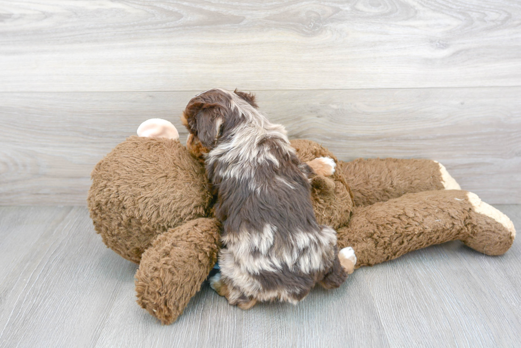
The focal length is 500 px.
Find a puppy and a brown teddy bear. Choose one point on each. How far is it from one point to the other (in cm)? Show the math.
Puppy: at (261, 203), depth: about 60.3 cm
Brown teddy bear: at (345, 202), depth: about 71.1 cm
Gap across the image: about 11.9 cm
Depth gap = 71.1 - 60.3 = 10.8 cm
Straight-line distance = sqrt(gap across the image^2 + depth gap^2) = sqrt(11.9^2 + 10.8^2) = 16.1 cm
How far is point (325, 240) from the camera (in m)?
0.62
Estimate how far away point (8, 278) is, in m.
0.69
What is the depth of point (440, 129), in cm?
81.6
